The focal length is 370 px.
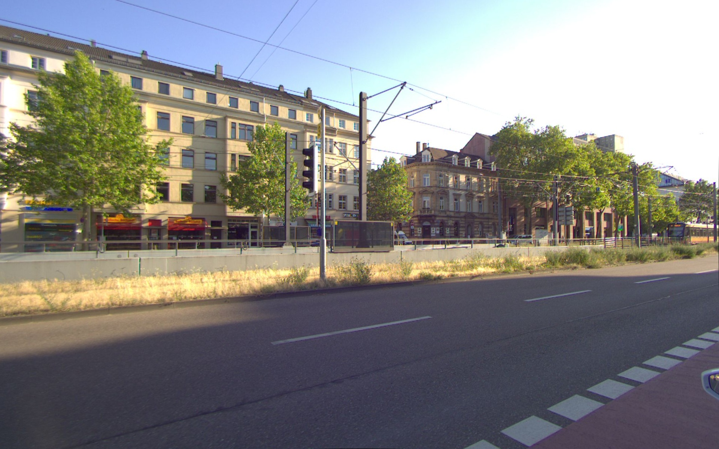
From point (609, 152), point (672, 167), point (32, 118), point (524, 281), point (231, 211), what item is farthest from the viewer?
point (609, 152)

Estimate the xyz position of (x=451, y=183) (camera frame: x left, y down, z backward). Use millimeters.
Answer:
(-15336, -7164, -63039)

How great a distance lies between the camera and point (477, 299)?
8026mm

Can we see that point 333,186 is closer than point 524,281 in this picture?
No

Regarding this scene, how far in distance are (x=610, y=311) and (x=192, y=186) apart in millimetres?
38891

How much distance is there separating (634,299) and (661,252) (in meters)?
17.1

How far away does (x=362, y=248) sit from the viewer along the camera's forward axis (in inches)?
600

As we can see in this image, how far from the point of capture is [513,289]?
942cm

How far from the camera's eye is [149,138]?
3622cm

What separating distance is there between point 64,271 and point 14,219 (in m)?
29.6

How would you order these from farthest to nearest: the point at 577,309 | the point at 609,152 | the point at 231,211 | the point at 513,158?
the point at 609,152 → the point at 513,158 → the point at 231,211 → the point at 577,309

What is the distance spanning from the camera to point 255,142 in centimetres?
3641

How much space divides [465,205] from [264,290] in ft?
202

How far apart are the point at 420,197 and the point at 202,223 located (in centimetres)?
3470

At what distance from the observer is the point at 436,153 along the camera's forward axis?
215ft

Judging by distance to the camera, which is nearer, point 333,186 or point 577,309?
point 577,309

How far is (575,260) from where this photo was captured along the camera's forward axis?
16402mm

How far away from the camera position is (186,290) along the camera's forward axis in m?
7.67

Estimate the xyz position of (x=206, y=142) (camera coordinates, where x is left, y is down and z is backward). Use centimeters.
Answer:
(1651, -863, -3919)

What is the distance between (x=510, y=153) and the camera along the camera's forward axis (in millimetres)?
60161

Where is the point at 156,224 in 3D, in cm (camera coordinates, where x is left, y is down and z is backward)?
(2022, -29, -3619)

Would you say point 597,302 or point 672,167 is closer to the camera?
point 597,302

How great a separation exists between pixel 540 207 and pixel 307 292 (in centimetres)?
8112
